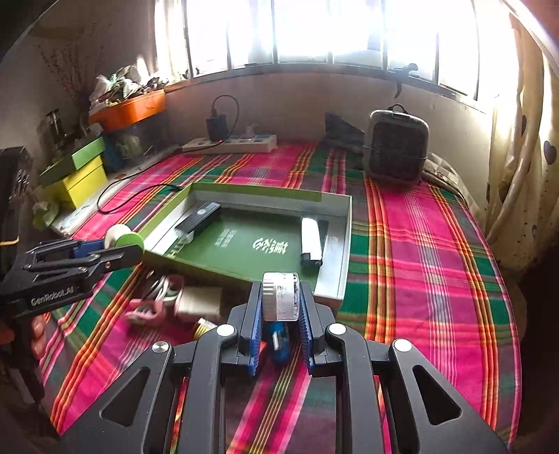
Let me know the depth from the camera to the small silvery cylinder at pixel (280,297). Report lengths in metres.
0.101
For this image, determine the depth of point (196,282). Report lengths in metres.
0.202
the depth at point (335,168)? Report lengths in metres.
0.404
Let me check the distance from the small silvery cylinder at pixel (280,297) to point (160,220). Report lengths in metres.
0.232
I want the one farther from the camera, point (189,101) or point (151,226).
point (189,101)
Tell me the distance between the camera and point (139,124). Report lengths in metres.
0.482
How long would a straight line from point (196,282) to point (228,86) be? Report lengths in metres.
0.551
